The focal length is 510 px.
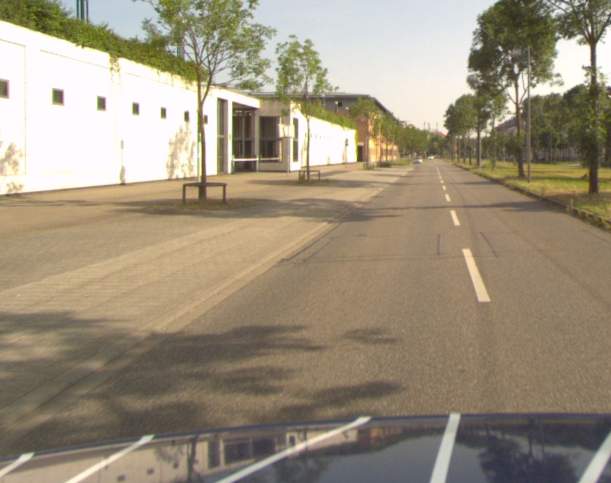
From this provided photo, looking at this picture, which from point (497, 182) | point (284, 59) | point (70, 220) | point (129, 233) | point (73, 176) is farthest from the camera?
point (284, 59)

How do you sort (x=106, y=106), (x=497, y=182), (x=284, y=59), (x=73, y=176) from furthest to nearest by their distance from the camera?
(x=284, y=59) > (x=497, y=182) > (x=106, y=106) > (x=73, y=176)

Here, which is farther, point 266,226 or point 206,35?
point 206,35

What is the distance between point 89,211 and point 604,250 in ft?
44.8

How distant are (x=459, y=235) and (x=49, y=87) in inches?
650

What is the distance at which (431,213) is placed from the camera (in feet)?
46.9

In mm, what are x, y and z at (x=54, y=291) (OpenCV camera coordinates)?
(-2873, 524, 7695)

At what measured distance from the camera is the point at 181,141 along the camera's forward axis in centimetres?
2973

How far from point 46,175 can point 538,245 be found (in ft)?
58.4

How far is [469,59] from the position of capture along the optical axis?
2608 cm

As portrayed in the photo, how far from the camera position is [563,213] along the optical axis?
41.1 feet

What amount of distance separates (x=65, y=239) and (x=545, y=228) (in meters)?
9.59

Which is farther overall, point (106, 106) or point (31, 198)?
point (106, 106)

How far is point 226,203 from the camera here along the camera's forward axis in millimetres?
17999

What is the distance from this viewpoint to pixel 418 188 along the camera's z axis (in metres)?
24.9

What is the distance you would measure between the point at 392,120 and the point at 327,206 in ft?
199

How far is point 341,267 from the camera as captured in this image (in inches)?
320

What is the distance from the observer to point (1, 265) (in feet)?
31.1

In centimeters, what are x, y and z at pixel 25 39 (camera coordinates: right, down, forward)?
(-868, -676, 1931)

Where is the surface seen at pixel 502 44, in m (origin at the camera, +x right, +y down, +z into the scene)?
(9.28, -9.30, 22.02)

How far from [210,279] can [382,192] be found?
16795 millimetres

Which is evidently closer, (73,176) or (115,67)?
(73,176)

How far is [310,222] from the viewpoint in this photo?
1353 centimetres
